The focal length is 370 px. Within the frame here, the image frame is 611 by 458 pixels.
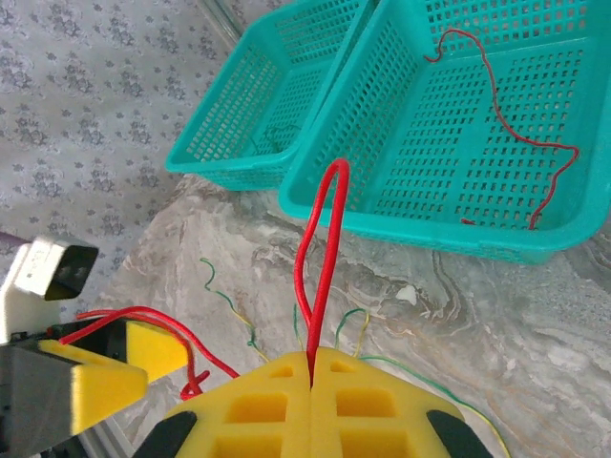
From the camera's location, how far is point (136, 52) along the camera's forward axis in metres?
0.677

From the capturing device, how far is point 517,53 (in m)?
0.441

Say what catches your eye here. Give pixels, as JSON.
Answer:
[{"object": "red cable", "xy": [331, 244]}]

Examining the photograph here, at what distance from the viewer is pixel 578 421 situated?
25.0cm

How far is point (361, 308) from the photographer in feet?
1.243

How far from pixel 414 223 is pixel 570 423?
17.0cm

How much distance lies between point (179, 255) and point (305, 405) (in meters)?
0.566

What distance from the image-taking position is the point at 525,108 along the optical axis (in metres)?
0.399

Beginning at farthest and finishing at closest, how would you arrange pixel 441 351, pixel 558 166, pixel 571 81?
pixel 571 81
pixel 558 166
pixel 441 351

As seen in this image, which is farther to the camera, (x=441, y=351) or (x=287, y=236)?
(x=287, y=236)

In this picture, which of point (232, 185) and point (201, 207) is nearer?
point (232, 185)

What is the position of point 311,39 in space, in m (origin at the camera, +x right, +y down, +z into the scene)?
(0.009, -0.332, 0.647)

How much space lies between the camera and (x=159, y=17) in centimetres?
69.2

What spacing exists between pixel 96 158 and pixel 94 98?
0.104 meters

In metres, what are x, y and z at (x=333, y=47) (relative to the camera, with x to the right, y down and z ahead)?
(0.046, -0.314, 0.639)

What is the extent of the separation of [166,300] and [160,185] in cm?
30.2

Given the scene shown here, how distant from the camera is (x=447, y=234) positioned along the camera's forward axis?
0.255m

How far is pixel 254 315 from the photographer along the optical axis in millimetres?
448
